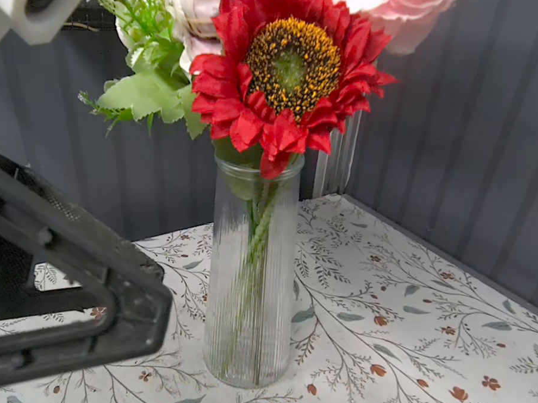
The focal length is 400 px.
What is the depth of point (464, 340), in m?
0.440
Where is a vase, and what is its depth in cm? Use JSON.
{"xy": [256, 203], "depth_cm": 30.3}
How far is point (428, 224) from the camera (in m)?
0.640
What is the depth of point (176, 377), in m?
0.386
